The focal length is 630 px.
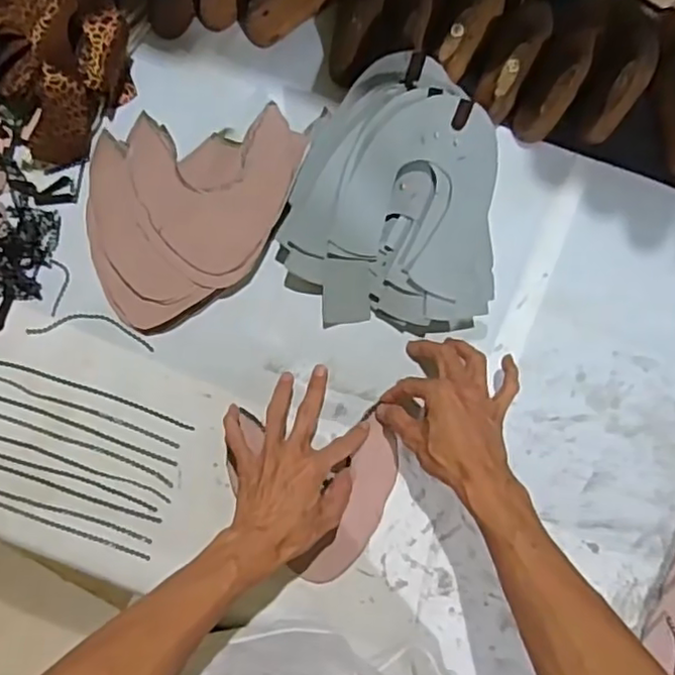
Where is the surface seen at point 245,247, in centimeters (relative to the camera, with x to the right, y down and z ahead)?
(-9.5, -9.0, 63.9)

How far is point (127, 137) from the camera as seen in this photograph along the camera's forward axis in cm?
64.8

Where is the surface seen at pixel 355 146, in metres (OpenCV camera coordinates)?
(0.015, -0.180, 0.618)

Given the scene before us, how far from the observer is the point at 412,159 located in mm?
600

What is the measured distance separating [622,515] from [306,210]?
433 mm

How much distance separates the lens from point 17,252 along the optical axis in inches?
25.13

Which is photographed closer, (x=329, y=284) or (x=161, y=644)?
(x=161, y=644)

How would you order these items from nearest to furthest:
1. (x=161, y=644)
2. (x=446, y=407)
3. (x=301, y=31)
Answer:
(x=161, y=644) < (x=446, y=407) < (x=301, y=31)

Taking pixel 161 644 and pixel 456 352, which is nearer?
pixel 161 644

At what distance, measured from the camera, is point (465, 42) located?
657mm

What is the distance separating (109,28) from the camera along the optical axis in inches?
24.49

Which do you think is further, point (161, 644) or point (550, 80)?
point (550, 80)

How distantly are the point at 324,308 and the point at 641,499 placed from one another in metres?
0.365

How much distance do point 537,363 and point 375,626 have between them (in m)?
0.306

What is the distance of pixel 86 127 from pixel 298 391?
34.8 centimetres

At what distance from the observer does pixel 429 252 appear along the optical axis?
0.615m

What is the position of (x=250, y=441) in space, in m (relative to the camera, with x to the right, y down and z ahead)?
(-0.088, 0.104, 0.617)

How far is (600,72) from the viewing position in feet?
2.179

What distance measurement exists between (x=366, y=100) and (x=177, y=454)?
0.391 m

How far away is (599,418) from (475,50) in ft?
1.292

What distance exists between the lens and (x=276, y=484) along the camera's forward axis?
538mm

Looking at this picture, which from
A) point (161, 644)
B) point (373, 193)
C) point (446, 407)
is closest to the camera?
point (161, 644)

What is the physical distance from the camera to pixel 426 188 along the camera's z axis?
1.992ft
